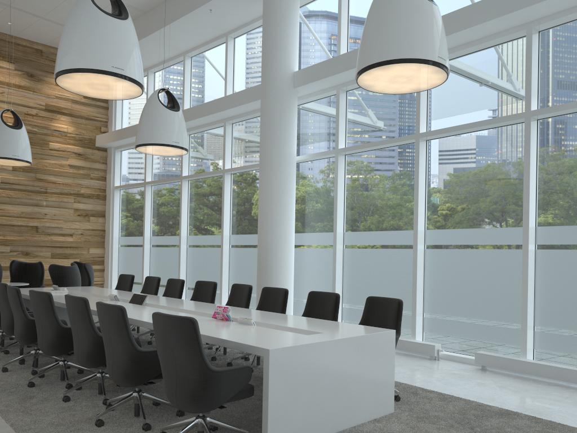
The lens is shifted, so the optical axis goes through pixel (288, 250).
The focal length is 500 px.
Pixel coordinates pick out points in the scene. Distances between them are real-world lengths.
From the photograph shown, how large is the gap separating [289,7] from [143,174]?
641cm

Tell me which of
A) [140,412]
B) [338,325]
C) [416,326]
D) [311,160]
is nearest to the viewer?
[140,412]

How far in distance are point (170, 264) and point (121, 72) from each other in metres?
7.84

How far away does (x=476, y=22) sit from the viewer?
6218mm

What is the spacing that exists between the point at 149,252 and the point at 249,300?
7.04 m

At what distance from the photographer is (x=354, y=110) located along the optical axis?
8409 millimetres

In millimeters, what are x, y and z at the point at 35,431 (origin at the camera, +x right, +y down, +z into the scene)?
(-1908, 1358, 3773)

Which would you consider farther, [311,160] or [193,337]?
[311,160]

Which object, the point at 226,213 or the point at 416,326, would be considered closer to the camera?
the point at 416,326

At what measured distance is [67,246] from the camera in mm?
13343

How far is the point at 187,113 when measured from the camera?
36.3ft

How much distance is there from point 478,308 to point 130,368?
471 centimetres

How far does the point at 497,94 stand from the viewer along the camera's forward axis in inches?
258

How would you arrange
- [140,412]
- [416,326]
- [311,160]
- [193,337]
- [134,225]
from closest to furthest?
[193,337]
[140,412]
[416,326]
[311,160]
[134,225]

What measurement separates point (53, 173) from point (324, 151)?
314 inches

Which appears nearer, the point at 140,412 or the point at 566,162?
the point at 140,412

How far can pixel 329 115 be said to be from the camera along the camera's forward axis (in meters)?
8.83

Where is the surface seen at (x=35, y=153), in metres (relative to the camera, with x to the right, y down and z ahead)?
(-6.49, -2.50, 12.82)

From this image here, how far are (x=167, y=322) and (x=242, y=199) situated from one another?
7.42 meters

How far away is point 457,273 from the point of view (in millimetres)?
6934

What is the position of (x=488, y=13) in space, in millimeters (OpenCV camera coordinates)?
(2444, -2901, 6096)

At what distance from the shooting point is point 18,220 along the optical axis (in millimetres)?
12537

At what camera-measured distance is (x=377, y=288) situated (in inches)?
314
